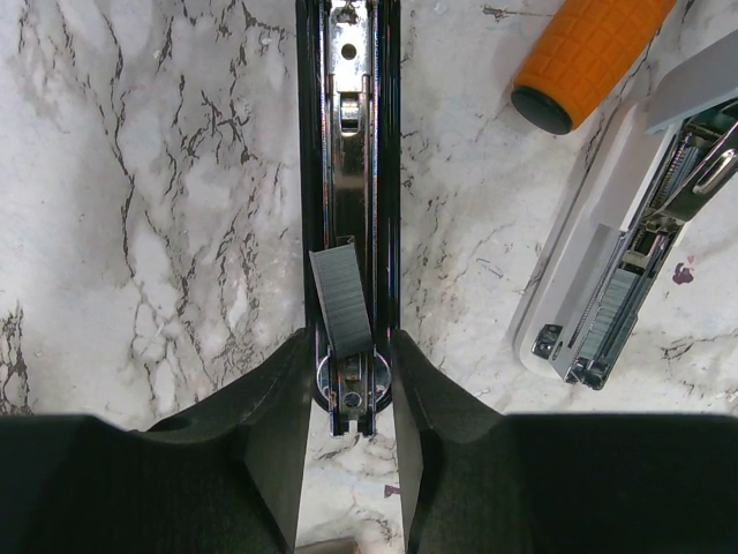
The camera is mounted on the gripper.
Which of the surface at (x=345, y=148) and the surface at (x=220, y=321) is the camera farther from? The surface at (x=220, y=321) is further away.
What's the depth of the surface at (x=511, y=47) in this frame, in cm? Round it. 15cm.
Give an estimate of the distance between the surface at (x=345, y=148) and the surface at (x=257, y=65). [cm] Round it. It comes to 5cm.
